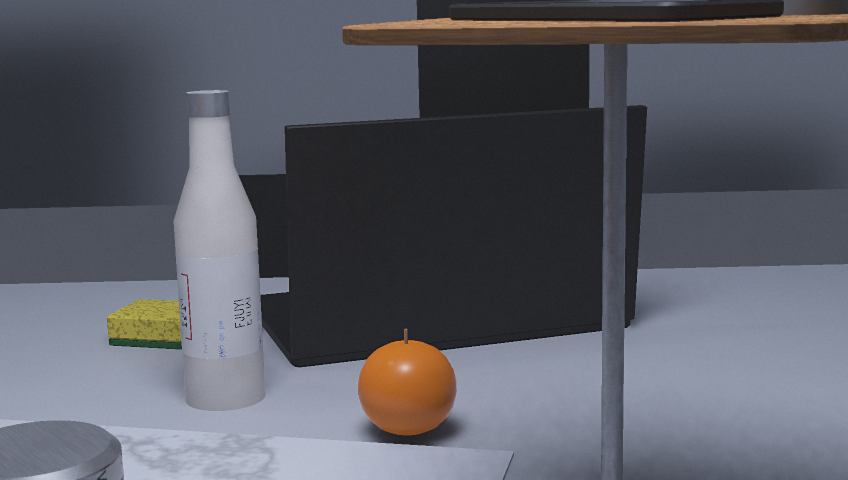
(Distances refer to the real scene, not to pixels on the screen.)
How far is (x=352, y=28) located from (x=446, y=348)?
0.52m

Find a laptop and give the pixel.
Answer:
[448, 231]

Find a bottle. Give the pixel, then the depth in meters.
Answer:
[217, 268], 0.856 meters

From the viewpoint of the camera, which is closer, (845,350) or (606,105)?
(606,105)

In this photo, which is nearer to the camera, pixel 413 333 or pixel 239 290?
pixel 239 290

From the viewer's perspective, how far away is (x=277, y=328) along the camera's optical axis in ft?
3.44

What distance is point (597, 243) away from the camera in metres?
1.03

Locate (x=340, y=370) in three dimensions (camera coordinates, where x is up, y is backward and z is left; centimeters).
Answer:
(-10.5, -96.5, 6.8)

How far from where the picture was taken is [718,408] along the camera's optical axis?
85.8cm

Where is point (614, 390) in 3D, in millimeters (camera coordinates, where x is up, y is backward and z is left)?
(-76, -599, -96)

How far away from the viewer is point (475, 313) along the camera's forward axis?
1.01m

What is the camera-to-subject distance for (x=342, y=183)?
941 millimetres

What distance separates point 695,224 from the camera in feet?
15.09

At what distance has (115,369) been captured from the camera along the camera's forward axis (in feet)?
3.22

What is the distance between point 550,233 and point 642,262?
119.56 inches

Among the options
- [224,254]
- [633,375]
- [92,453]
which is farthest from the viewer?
[633,375]

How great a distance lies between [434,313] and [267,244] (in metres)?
1.71

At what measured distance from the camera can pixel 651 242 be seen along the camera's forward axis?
14.087 ft

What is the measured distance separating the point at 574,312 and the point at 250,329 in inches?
12.08
